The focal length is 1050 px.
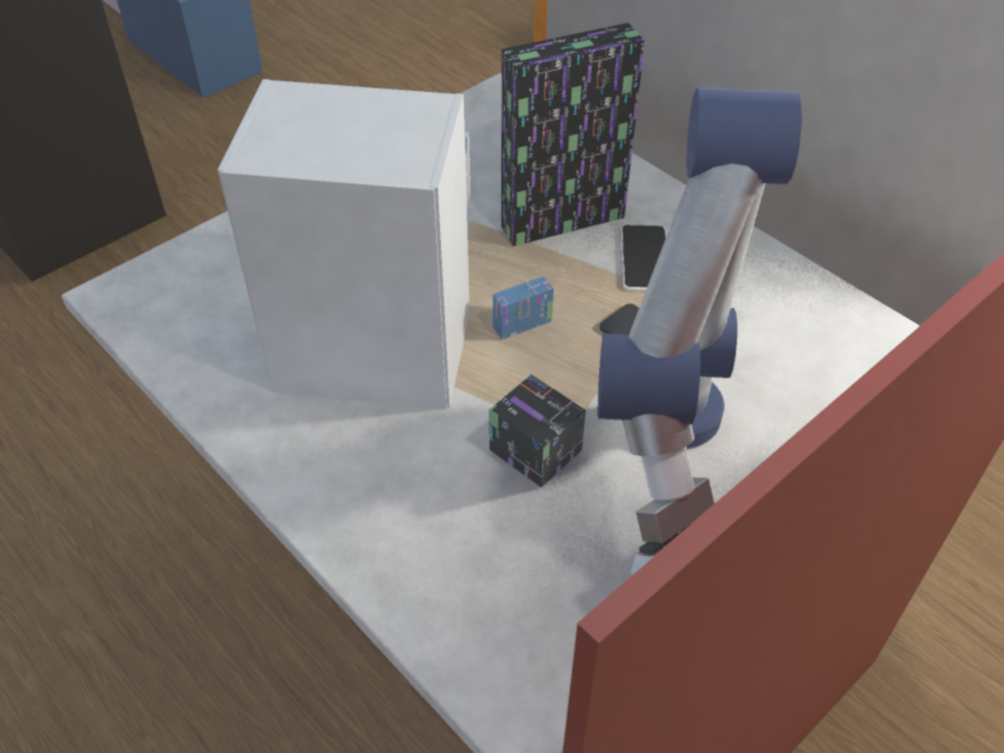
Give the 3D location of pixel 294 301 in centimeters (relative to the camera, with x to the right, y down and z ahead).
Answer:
(-25.3, -9.1, 127.6)

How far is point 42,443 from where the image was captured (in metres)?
2.370

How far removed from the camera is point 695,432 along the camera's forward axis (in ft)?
4.352

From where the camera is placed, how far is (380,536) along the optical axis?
1260mm

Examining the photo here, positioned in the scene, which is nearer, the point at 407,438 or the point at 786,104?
the point at 786,104

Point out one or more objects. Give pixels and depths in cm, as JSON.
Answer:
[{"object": "box", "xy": [568, 130], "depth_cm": 148.7}]

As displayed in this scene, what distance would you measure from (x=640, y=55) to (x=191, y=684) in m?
1.399

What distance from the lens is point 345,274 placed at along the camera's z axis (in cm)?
123.0

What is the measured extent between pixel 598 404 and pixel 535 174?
0.567 m

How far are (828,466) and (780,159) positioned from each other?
29.9 centimetres

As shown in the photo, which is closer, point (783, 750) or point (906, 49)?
point (906, 49)

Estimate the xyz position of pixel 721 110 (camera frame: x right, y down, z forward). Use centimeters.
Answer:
(20.2, -24.6, 96.7)

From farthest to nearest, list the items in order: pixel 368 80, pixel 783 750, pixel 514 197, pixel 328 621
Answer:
1. pixel 368 80
2. pixel 328 621
3. pixel 783 750
4. pixel 514 197

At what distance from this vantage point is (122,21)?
359.5cm

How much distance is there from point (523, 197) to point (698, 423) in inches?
17.50

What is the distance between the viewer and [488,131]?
5.940ft

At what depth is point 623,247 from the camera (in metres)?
1.598

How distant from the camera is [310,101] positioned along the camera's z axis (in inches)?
48.45
